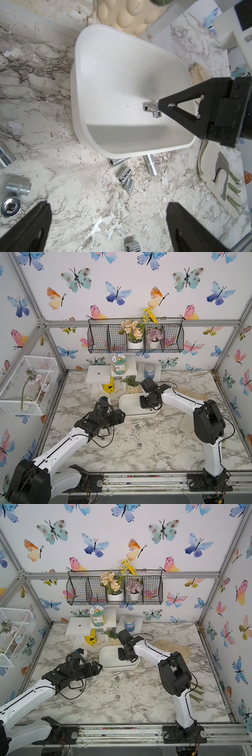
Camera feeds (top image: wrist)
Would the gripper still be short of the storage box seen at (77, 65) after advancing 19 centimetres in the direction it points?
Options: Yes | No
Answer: No
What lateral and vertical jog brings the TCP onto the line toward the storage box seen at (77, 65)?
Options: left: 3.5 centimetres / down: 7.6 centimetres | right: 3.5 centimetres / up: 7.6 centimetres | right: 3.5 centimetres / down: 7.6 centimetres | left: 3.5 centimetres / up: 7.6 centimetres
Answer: left: 3.5 centimetres / up: 7.6 centimetres
